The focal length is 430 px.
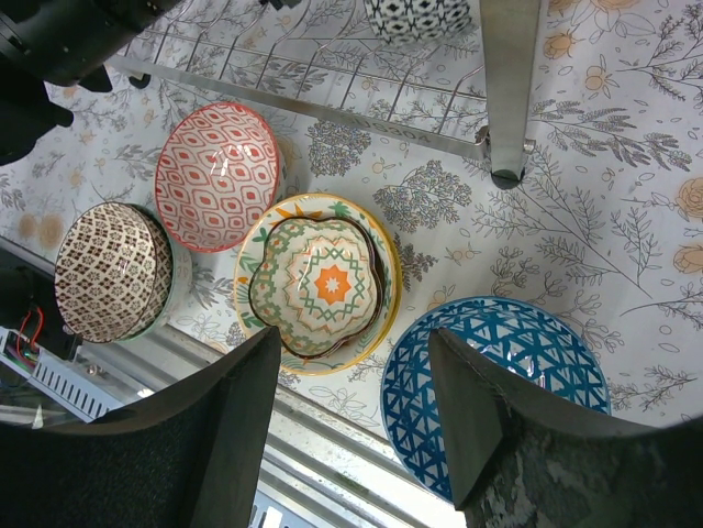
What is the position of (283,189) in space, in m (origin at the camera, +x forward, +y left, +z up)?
(0.337, 0.056, 0.062)

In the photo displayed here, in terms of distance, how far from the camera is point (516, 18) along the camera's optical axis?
0.134 meters

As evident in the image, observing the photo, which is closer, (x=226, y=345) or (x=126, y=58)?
(x=226, y=345)

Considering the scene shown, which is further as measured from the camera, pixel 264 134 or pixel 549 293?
pixel 264 134

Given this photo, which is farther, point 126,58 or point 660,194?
point 126,58

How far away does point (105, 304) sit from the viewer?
345mm

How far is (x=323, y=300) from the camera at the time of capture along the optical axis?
1.058 ft

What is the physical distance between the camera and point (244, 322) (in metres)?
0.308

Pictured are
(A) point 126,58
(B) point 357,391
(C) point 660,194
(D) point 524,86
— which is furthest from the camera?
(A) point 126,58

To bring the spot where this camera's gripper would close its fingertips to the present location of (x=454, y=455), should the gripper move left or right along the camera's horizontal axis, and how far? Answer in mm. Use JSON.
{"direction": "right", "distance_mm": 26}

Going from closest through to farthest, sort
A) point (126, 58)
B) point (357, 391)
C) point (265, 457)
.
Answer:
point (357, 391) < point (265, 457) < point (126, 58)

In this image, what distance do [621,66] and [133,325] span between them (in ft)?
1.311

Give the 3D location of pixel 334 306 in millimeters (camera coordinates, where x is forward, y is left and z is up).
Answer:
(319, 15, -28)

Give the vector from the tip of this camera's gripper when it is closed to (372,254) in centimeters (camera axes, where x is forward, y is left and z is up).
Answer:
(13.1, -1.2, 2.8)

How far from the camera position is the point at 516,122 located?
0.210 m

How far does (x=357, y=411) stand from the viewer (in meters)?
0.339

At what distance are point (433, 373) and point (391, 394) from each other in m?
0.111

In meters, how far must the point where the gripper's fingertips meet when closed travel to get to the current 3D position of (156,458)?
0.094

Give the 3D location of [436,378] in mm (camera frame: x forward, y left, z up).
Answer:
(134, -25, -34)

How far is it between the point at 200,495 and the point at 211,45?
44.0 centimetres

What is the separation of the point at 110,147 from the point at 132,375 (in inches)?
9.40

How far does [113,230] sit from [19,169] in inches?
10.62

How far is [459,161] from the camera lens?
1.066 ft

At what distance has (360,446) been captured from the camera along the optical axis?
336mm

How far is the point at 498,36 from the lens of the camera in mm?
147

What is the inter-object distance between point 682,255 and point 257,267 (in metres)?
0.283

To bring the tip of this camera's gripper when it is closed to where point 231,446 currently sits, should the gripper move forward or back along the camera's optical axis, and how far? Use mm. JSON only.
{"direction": "back", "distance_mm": 57}
